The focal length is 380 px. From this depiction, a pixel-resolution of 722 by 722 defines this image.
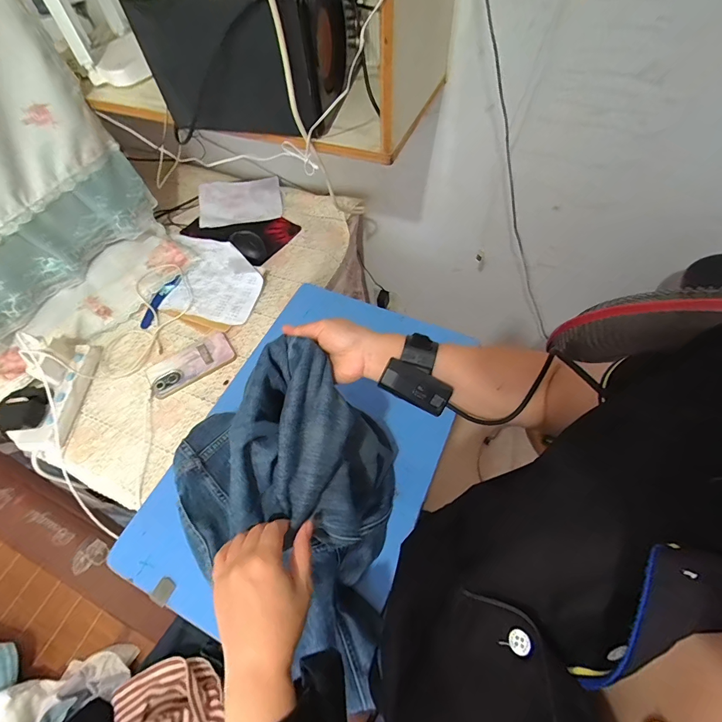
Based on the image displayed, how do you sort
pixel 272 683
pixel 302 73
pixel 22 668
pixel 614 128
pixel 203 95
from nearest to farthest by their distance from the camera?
pixel 272 683 < pixel 302 73 < pixel 203 95 < pixel 614 128 < pixel 22 668

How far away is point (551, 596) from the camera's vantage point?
189mm

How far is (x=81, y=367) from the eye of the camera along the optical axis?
0.73 meters

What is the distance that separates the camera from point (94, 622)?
82.8 cm

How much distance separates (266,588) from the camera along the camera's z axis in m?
0.30

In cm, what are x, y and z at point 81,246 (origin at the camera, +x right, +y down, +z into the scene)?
(-59.8, -24.5, 81.7)

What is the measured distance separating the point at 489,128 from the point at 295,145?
1.270 feet

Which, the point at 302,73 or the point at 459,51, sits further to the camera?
the point at 459,51

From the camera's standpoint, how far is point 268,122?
559 millimetres

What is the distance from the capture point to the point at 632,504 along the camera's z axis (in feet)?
0.62

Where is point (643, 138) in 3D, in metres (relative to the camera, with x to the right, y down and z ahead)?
(0.454, -0.358, 0.613)

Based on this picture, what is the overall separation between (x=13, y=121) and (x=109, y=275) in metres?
0.29

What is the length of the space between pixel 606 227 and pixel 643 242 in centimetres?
9.2

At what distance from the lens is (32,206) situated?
706mm

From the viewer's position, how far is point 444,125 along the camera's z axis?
0.77 metres

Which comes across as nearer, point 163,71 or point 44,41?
point 163,71

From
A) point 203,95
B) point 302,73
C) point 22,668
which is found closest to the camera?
point 302,73

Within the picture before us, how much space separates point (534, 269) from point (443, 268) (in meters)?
0.24

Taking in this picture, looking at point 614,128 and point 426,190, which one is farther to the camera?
point 426,190

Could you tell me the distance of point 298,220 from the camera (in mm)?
1007

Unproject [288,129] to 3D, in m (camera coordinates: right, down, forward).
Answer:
(-0.105, -0.337, 0.555)

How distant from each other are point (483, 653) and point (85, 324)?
0.90 meters

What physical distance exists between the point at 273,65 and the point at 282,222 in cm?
49.9
